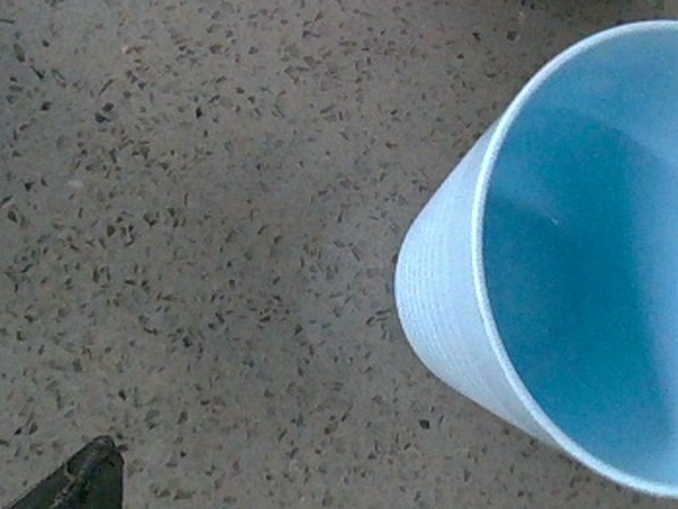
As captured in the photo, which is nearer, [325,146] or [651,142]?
[651,142]

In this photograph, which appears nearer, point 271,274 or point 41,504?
point 41,504

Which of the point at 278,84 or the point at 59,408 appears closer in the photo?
the point at 59,408

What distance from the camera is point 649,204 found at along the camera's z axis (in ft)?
0.56

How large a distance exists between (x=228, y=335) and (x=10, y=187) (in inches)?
2.35

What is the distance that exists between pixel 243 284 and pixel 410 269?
43mm

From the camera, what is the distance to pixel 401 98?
204 mm

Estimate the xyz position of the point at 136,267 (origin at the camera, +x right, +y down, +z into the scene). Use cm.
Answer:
(-4.7, 0.3, 18.3)

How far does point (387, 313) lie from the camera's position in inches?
7.66

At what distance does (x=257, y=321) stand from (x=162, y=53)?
0.07 m

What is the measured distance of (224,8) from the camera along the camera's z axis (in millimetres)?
197

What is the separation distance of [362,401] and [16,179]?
96 mm

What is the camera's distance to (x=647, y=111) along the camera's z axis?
5.82 inches

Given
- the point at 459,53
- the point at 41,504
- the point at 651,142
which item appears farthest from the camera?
the point at 459,53

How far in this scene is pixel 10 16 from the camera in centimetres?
18.5

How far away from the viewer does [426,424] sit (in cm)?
19.3

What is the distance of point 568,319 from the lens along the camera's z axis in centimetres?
20.0

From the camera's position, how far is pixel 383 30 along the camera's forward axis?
0.674 feet

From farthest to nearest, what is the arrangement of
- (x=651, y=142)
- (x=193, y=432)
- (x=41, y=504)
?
(x=193, y=432) > (x=651, y=142) > (x=41, y=504)

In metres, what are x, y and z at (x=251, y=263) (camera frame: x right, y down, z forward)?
(-0.021, 0.002, 0.189)

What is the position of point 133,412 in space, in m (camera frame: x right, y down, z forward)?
(-0.047, 0.036, 0.179)

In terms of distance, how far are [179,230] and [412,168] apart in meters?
0.06
